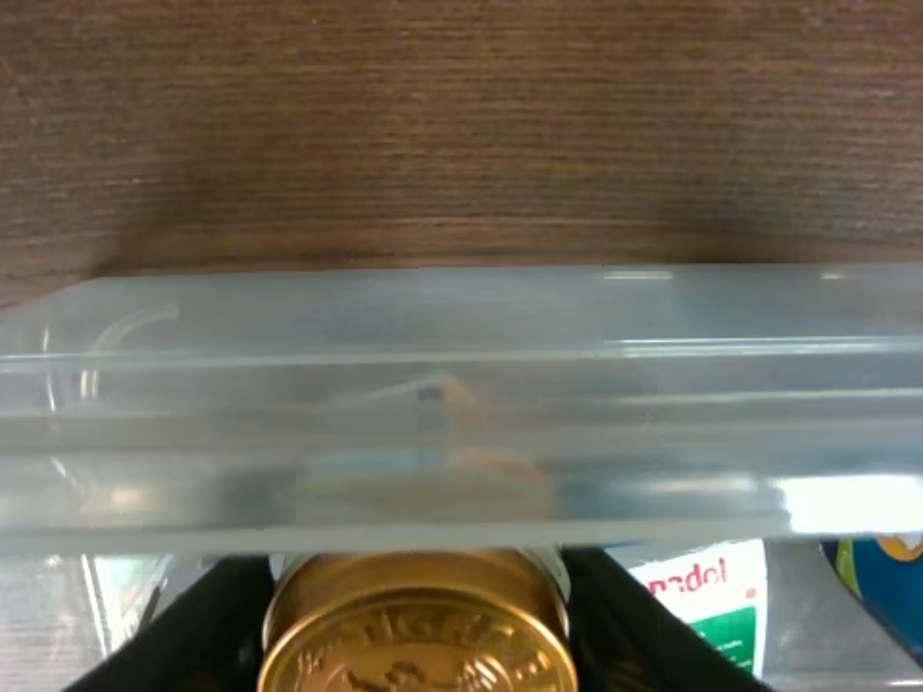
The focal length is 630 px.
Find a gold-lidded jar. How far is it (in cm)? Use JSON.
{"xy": [387, 621], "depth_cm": 6.6}
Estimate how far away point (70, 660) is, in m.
0.159
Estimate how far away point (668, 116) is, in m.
0.123
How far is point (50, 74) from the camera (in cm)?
11.8
